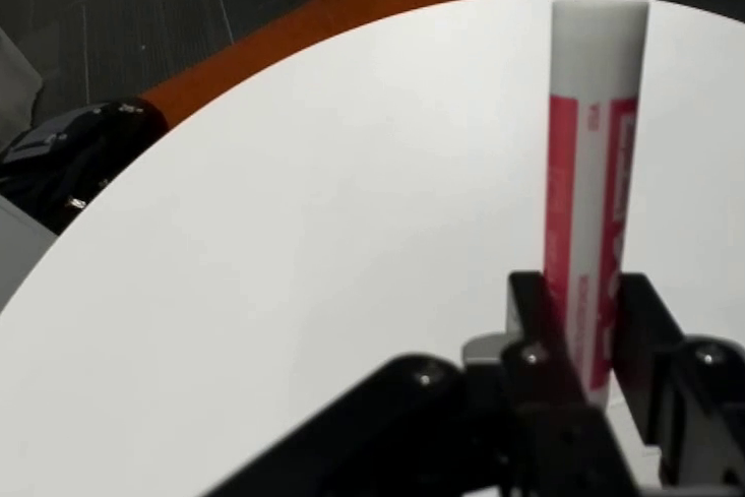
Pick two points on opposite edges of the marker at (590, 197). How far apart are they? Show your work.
Actual size ≈ 1.6 cm
Edges: (547, 193), (627, 201)
Size in the image = √((627 - 547)² + (201 - 193)²) = 80 px
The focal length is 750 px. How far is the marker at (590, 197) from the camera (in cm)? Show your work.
Distance from the camera = focal length × actual size / size in the image = 750 × 1.6 / 80 = 15.0 cm
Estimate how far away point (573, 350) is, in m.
0.162
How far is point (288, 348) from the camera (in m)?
0.421
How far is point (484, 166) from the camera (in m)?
0.443
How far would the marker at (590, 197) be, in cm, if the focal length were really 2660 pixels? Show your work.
Distance from the camera = focal length × actual size / size in the image = 2660 × 1.6 / 80 = 53.2 cm
